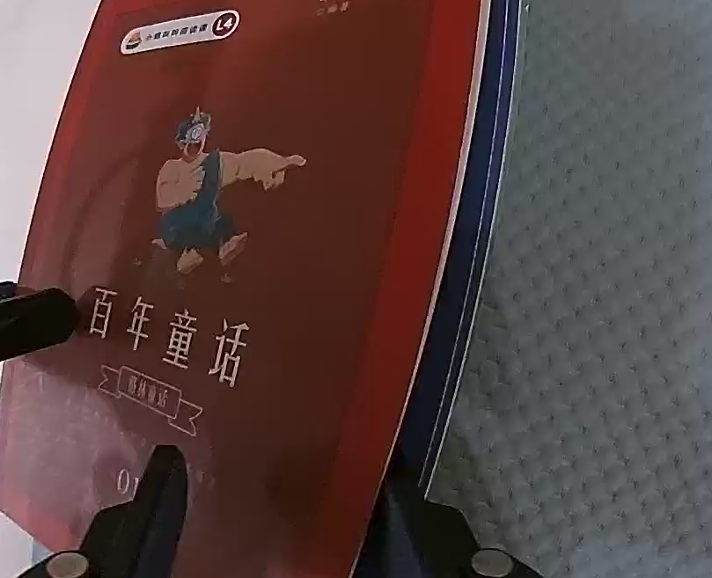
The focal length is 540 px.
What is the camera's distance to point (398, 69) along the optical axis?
0.123 m

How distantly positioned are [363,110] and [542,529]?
11.1 centimetres

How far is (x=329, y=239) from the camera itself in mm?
125

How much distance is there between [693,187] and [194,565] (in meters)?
0.163

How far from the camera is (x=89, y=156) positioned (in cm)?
17.5

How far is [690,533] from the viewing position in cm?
10.4

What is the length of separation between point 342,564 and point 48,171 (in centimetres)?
17.8

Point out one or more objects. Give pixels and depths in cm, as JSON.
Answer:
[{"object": "blue book", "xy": [488, 192], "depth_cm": 12.2}, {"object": "blue mat", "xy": [662, 273], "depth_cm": 11.8}]

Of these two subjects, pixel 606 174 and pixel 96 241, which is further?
pixel 96 241

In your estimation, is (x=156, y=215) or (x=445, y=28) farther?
(x=156, y=215)

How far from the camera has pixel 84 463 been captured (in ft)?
0.498

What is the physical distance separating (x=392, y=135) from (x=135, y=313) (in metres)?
0.090

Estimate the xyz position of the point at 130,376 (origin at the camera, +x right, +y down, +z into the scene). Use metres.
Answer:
(-0.066, 0.025, 0.148)

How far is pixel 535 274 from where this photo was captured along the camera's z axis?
132 mm

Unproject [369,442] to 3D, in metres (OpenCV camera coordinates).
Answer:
(0.003, 0.032, 0.110)

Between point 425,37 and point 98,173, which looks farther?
point 98,173

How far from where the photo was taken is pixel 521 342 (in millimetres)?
131

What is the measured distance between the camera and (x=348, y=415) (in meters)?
0.114
